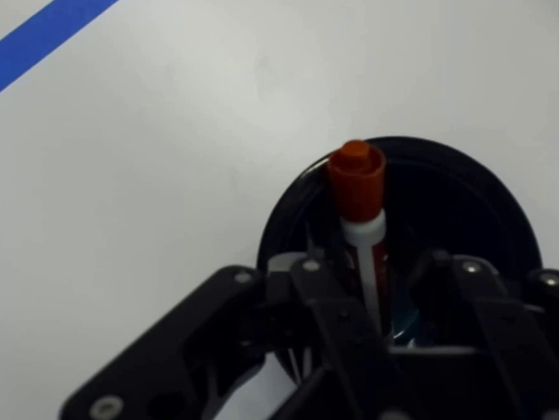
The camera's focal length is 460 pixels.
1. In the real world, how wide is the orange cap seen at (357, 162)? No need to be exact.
Something like 0.02 m.
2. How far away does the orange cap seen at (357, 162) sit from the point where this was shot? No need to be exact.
Looks like 0.15 m.
